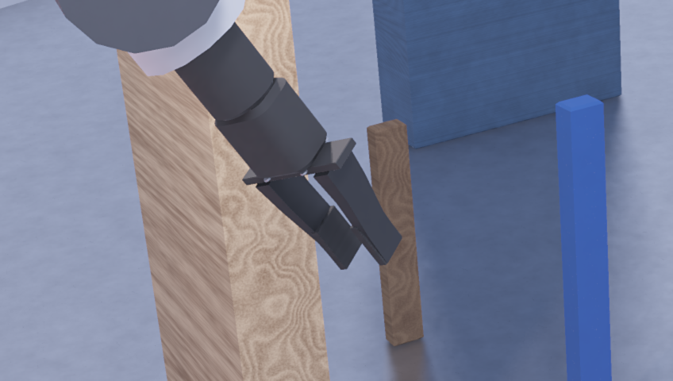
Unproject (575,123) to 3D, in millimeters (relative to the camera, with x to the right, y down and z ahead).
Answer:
(332, -93, 2205)

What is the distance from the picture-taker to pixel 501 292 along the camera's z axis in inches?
116.82

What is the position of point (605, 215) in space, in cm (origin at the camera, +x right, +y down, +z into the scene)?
(38.5, 3.6, 227.9)

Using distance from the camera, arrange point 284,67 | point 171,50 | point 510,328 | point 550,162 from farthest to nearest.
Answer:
point 550,162 > point 510,328 > point 284,67 > point 171,50

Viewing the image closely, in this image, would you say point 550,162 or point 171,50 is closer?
point 171,50

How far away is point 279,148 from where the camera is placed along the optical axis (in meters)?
0.991

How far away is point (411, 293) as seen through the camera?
9.140ft

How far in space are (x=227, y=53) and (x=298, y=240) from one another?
996mm

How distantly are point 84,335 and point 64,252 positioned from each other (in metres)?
0.397

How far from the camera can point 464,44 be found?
3642 mm

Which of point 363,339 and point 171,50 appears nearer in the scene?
point 171,50

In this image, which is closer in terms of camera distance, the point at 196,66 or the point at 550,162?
the point at 196,66

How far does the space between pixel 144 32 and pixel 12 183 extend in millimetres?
2884

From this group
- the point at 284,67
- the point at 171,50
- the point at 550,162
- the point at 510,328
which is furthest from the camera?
the point at 550,162

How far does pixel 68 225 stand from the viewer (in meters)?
3.458

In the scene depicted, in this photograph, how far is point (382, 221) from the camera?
1.042m

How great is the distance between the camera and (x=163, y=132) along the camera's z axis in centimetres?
203.5

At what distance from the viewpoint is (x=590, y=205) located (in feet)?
7.421

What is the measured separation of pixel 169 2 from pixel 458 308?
206.8 centimetres

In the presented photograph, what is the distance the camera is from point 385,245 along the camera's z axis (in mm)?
1042

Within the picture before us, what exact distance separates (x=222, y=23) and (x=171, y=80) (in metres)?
1.016

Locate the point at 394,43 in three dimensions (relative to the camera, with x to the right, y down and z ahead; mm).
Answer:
(133, -336, 3635)

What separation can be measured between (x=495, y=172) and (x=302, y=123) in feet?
8.323
